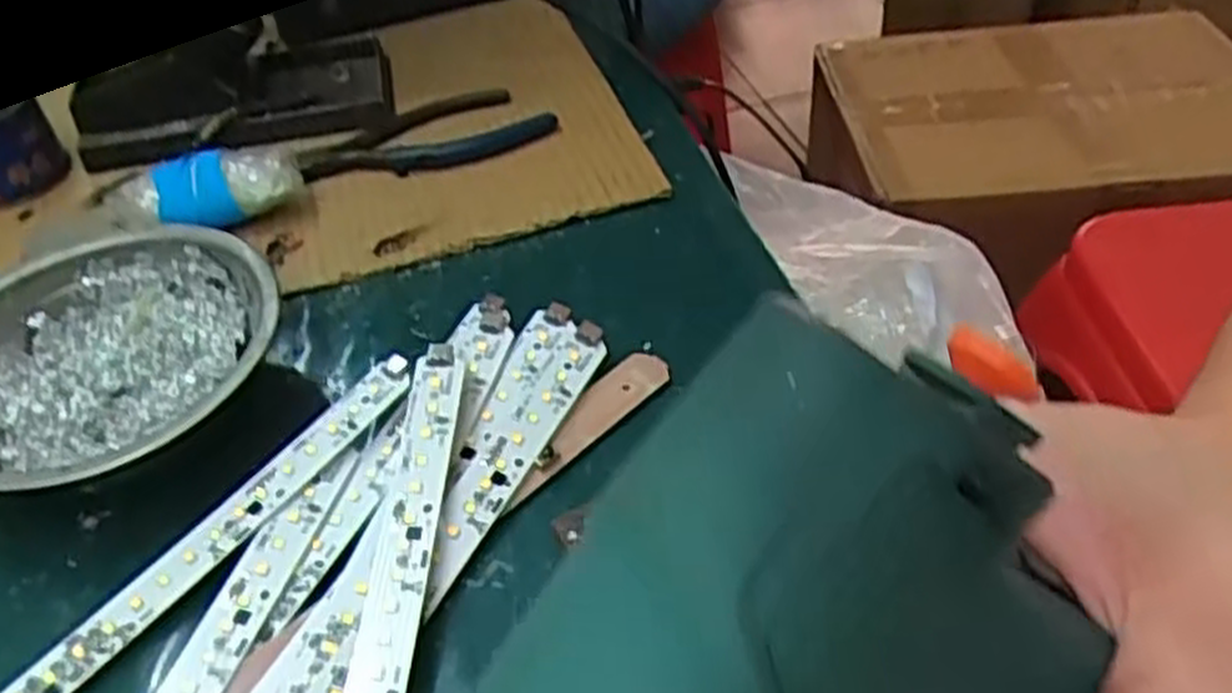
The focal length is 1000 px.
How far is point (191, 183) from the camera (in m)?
0.420
